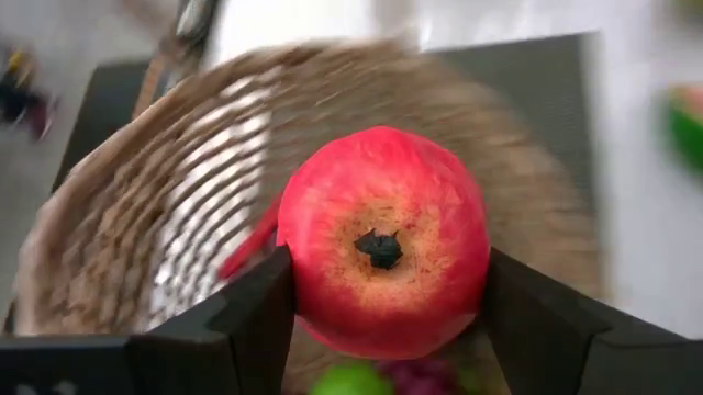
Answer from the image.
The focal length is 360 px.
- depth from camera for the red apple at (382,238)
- Around 9.1 cm.
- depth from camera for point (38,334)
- Around 17.6 cm.
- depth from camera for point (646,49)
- Around 33.3 cm.
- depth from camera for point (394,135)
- Around 10.3 cm.
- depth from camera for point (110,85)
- Around 192.2 cm.
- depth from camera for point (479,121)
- Around 18.8 cm.
